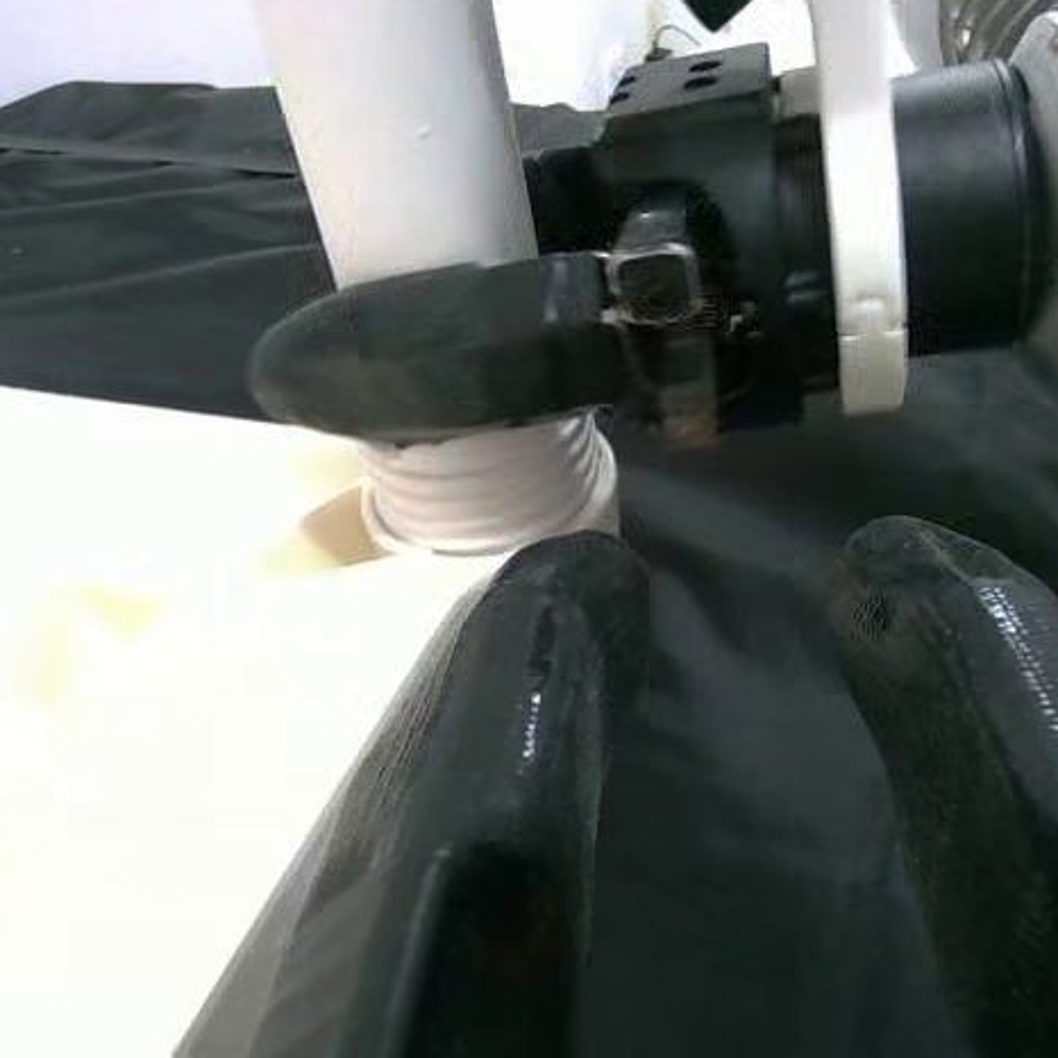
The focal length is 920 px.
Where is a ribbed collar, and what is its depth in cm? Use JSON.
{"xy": [480, 480], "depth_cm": 15.5}
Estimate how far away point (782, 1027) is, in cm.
14.5
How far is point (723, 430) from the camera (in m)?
0.150
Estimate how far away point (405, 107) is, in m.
0.127
